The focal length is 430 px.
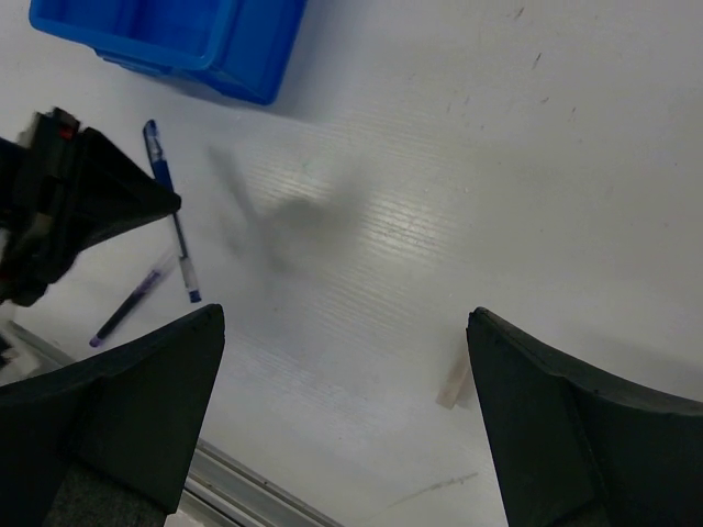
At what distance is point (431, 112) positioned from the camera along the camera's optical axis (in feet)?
1.037

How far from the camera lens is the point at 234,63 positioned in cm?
30.5

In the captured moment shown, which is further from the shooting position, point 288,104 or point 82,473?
point 288,104

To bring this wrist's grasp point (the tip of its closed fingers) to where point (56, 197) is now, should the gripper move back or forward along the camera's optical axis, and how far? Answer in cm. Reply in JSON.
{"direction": "forward", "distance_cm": 6.7}

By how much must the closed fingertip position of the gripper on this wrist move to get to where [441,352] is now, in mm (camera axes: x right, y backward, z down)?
(63, -159, 47)

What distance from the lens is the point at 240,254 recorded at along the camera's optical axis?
0.369 m

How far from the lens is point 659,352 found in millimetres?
262

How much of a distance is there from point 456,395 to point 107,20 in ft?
1.448

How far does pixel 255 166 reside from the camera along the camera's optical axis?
36.7cm

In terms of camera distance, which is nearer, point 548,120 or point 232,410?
point 548,120

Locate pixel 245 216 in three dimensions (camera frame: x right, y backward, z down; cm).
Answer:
(-9.9, -36.8, -3.7)

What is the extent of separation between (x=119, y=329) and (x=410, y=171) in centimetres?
31.8

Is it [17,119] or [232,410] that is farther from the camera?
[17,119]

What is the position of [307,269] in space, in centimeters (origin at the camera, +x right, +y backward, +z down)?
(-4.4, -34.7, 0.7)

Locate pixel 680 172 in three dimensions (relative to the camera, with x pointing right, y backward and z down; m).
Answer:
(0.195, -0.261, -0.054)

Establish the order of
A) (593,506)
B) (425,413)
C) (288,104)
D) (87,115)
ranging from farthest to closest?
(87,115), (288,104), (425,413), (593,506)

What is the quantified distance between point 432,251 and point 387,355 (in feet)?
0.275

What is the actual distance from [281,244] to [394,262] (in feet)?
0.320

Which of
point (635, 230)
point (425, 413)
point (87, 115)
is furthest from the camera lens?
point (87, 115)

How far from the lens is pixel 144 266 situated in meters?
0.407

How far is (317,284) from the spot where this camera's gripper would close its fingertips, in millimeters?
196

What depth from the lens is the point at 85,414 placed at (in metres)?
0.075

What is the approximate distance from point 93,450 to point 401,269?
256 mm

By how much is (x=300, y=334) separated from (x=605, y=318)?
0.219 metres

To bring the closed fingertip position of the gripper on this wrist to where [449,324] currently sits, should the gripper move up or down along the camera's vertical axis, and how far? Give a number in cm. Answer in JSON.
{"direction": "down", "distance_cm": 2.6}

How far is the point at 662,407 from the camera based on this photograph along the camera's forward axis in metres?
0.064

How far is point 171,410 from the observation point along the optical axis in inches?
4.29
